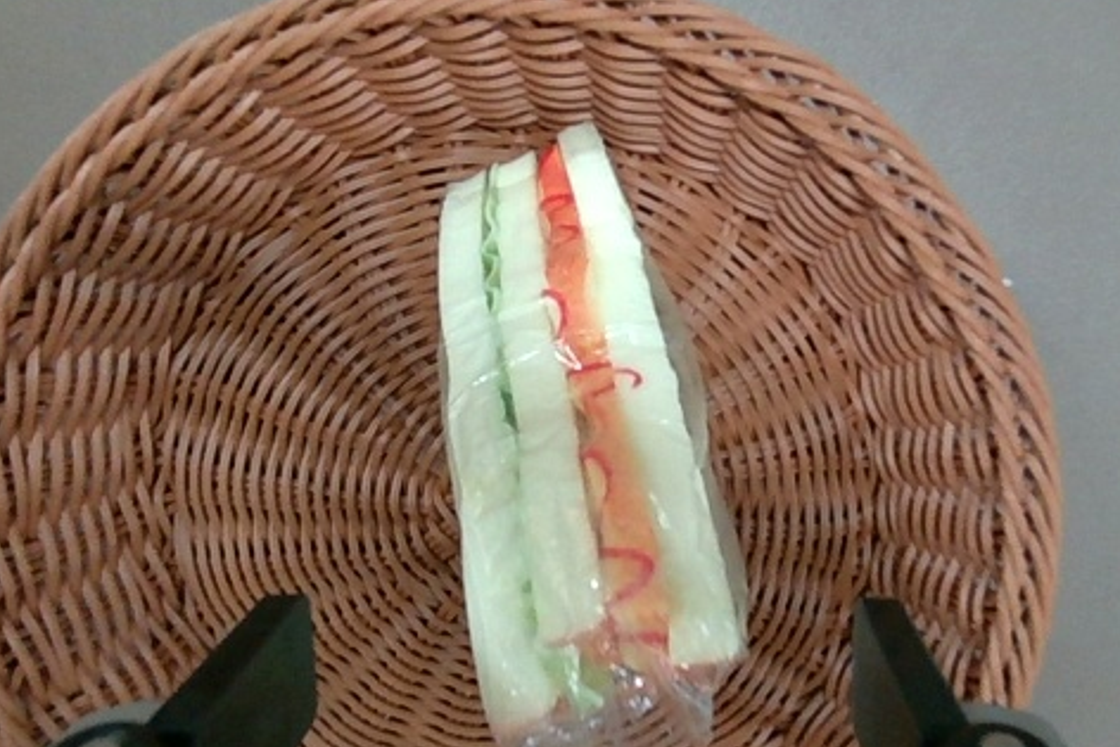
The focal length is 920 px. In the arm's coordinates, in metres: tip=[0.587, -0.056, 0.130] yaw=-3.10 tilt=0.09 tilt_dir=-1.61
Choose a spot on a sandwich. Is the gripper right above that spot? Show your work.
Sandwich: pixel (584, 473)
Spot straight below the gripper: (590, 612)
Gap right in the picture ≈ -0.002 m
Gap up in the picture ≈ 0.021 m
Picture right, in the arm's axes = (cos(yaw), sin(yaw)) = (cos(-3.10), sin(-3.10)) = (-0.999, -0.042)
Picture up, in the arm's axes = (-sin(yaw), cos(yaw)) = (0.042, -0.999)
Move = gap right × picture right + gap up × picture up = -0.002 × (-0.999, -0.042) + 0.021 × (0.042, -0.999) = (0.003, -0.021) m
Goal = tip + move = (0.587, -0.056) + (0.003, -0.021) = (0.590, -0.077) m
Distance to move = √(0.003² + (-0.021)²) = 0.021 m
Lined up (within 0.02 m)? 0.021 ≥ 0.02, so no
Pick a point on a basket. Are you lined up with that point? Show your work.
Basket: pixel (157, 330)
Spot straight below the gripper: (590, 612)
Gap right in the picture ≈ -0.132 m
Gap up in the picture ≈ 0.043 m
Picture right, in the arm's axes = (cos(yaw), sin(yaw)) = (cos(-3.10), sin(-3.10)) = (-0.999, -0.042)
Picture up, in the arm's axes = (-sin(yaw), cos(yaw)) = (0.042, -0.999)
Move = gap right × picture right + gap up × picture up = -0.132 × (-0.999, -0.042) + 0.043 × (0.042, -0.999) = (0.134, -0.037) m
Goal = tip + move = (0.587, -0.056) + (0.134, -0.037) = (0.721, -0.093) m
Distance to move = √(0.134² + (-0.037)²) = 0.139 m
Lined up (within 0.02 m)? 0.139 ≥ 0.02, so no
